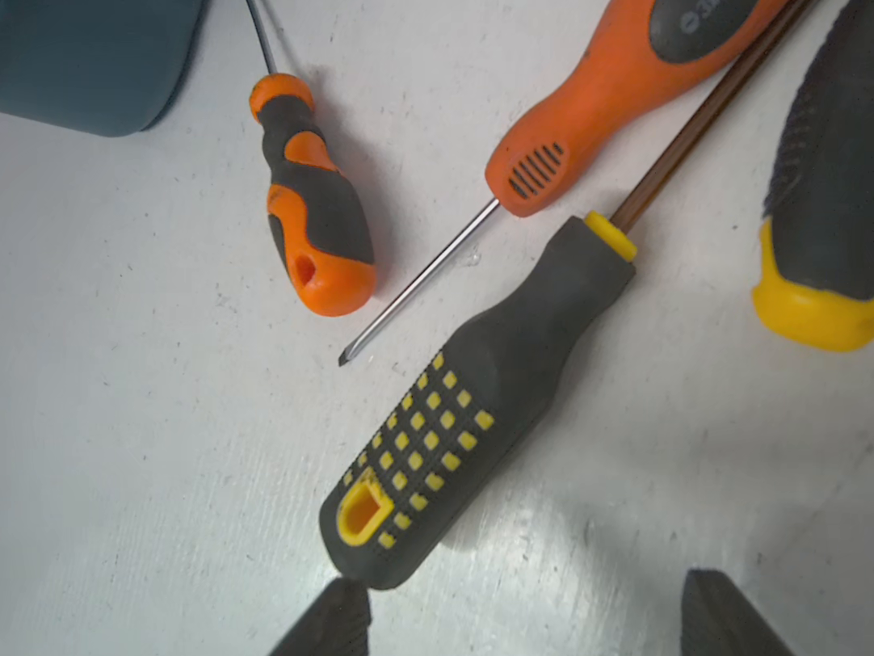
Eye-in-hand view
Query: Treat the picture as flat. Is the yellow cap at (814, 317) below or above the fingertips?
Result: above
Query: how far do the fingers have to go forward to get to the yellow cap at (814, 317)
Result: 12 millimeters
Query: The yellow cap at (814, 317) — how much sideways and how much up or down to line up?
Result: right: 46 millimeters / up: 46 millimeters
